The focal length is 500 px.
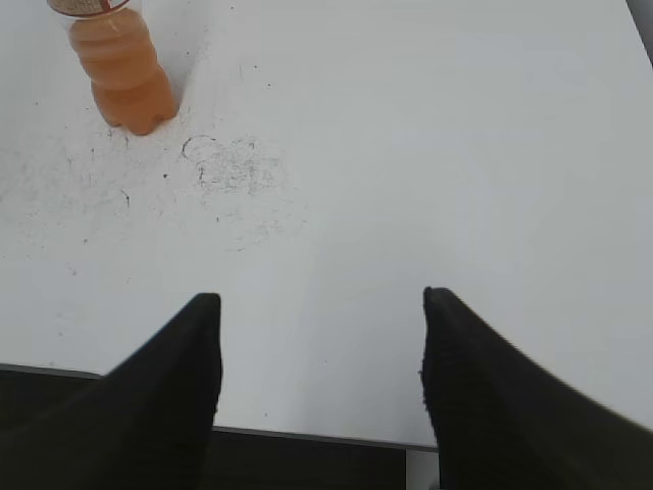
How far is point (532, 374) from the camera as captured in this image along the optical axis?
0.082 m

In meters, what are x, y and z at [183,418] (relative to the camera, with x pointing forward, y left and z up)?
(0.090, 0.026, -0.034)

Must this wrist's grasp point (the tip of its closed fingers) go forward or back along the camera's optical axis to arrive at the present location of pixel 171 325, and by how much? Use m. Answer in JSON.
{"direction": "back", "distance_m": 0.021}

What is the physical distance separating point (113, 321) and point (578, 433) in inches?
12.85

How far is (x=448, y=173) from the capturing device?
409 millimetres

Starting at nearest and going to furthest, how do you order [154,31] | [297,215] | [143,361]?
1. [143,361]
2. [297,215]
3. [154,31]

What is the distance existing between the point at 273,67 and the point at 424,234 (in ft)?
0.733

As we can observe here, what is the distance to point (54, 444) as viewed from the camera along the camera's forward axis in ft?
0.212

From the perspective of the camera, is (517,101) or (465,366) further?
(517,101)

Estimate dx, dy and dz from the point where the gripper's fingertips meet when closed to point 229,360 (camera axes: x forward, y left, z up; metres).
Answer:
(0.203, 0.063, -0.061)

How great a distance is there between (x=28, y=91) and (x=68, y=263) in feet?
0.645

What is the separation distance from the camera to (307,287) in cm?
35.3

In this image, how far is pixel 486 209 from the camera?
0.390 metres

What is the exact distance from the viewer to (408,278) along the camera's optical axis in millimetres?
358

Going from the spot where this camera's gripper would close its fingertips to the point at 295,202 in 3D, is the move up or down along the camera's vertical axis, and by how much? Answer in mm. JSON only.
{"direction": "up", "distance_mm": 44}

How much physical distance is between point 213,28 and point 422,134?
0.798 feet

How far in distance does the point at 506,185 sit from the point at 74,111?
1.224 ft

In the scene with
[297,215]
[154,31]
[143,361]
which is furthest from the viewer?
[154,31]

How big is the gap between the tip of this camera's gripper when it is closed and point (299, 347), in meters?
0.216

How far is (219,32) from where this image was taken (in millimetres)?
505

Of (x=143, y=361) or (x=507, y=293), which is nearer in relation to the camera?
(x=143, y=361)

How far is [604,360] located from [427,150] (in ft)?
0.665

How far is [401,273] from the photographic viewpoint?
36.0 centimetres

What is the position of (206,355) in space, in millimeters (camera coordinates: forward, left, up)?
(103, 25, -27)

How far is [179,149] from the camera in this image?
421 mm

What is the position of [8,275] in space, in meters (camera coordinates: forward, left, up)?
(0.355, 0.225, -0.034)

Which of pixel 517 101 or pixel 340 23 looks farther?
pixel 340 23
